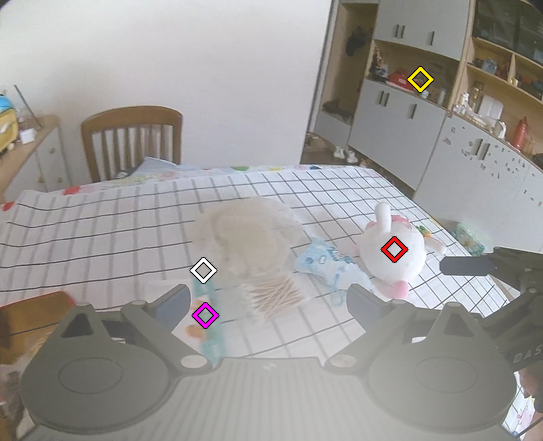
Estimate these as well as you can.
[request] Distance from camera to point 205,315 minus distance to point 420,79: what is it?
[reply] -159.6 cm
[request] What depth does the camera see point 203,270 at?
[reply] 32.7 cm
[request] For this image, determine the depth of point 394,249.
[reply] 31.5 cm
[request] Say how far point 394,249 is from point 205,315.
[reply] 25.3 cm
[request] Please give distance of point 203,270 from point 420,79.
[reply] 264.1 cm
